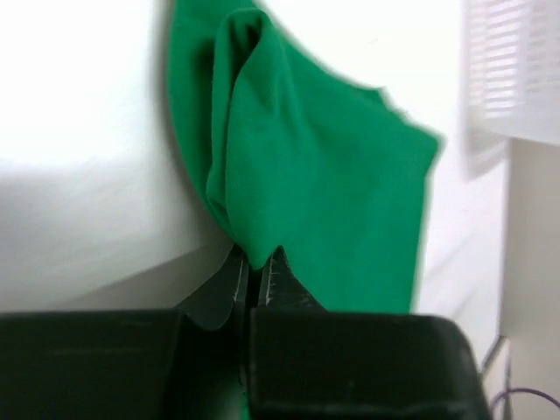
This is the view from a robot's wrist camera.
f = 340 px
depth check: the spot at pixel x=73, y=22 vs the spot at pixel x=346, y=267, which is farther
Tell me briefly.
Answer: I think the spot at pixel x=346, y=267.
Camera distance of the cloth near x=315, y=175? Use cm. Tell me briefly.
Answer: I'd say 19.6 centimetres.
Tell me if the spot at pixel x=335, y=105 is nearer to the camera than 49 centimetres. Answer yes or no.
Answer: yes
please estimate depth for the spot at pixel x=121, y=135
Use cm. Tell me briefly.
Answer: That's 13.1 centimetres.
